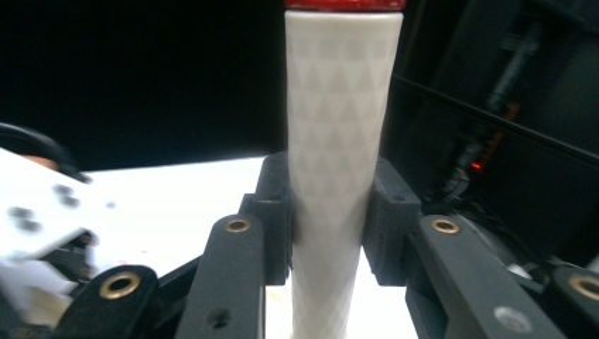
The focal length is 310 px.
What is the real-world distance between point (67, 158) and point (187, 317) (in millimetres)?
176

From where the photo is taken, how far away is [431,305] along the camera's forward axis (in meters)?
0.069

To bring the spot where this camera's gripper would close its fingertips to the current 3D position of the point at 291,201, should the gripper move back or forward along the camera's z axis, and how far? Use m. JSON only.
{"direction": "back", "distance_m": 0.025}

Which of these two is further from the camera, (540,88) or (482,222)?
(482,222)

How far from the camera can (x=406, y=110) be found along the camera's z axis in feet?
4.364

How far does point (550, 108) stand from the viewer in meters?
1.504

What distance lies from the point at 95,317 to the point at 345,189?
57 millimetres

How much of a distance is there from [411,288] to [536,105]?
1.928 meters

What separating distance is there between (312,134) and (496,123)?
1051mm

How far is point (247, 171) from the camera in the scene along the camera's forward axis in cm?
47.9

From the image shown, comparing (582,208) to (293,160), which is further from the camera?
(582,208)

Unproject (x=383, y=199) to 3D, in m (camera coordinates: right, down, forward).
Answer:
(0.021, 0.008, 0.078)

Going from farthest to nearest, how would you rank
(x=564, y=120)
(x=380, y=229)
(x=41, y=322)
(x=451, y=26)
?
(x=564, y=120) → (x=451, y=26) → (x=41, y=322) → (x=380, y=229)

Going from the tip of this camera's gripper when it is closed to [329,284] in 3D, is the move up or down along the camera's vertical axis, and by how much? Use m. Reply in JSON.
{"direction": "down", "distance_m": 0.030}

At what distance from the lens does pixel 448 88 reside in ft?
4.484

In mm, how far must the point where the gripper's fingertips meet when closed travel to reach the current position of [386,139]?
1379

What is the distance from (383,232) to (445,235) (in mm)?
15

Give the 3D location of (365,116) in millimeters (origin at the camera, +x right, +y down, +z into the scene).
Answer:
(15, -12, 70)

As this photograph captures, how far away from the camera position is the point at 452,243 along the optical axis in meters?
0.065

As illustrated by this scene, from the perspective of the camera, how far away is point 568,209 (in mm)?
1349

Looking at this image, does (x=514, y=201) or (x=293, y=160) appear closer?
(x=293, y=160)

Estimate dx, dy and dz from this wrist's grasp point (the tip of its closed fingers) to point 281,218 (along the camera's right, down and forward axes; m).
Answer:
(-0.013, 0.006, -0.035)

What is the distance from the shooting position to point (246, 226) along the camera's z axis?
72mm

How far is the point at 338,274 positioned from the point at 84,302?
6.6 cm

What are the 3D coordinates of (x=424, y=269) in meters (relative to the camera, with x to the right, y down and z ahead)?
(0.028, 0.022, 0.069)

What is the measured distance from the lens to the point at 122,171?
1.337 ft

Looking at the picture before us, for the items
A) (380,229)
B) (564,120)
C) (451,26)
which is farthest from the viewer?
(564,120)
